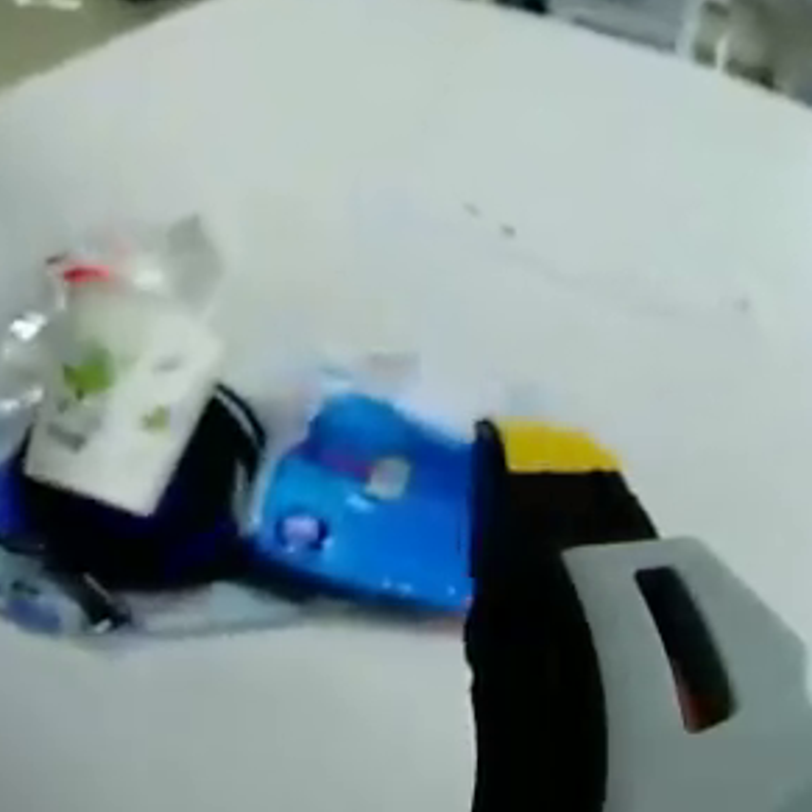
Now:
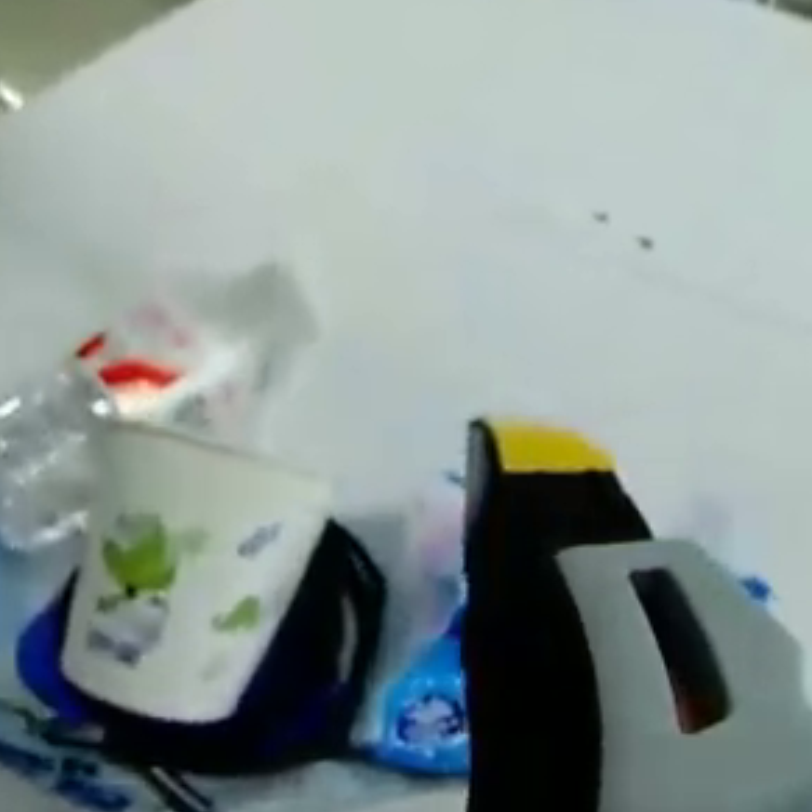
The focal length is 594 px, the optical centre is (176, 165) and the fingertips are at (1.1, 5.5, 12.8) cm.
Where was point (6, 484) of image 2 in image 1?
out of view
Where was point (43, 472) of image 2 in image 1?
[6, 359]
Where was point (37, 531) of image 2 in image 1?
out of view
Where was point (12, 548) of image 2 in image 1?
out of view
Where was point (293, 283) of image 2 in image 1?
[215, 250]
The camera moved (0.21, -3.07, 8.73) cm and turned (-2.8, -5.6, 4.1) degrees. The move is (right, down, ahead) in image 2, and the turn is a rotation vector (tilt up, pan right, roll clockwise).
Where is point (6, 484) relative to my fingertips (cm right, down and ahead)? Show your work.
In image 1: out of view, so can't triangulate
Depth ≈ 21.5 cm
Right of the camera ≈ -7.1 cm
Down from the camera ≈ 13.3 cm
Offset = (right, down, depth) − fingertips = (-7.1, 13.3, 21.5) − (1.1, 5.5, 12.8) = (-8.2, 7.8, 8.7) cm
Is that point where the fingertips would close? no
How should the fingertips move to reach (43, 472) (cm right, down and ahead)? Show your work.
In image 1: (6, 359)
Lens distortion: too large to triangulate
Depth ≈ 21.6 cm
Right of the camera ≈ -5.5 cm
Down from the camera ≈ 12.6 cm
Offset = (right, down, depth) − fingertips = (-5.5, 12.6, 21.6) − (1.1, 5.5, 12.8) = (-6.6, 7.1, 8.8) cm
Is that point where the fingertips would close? no
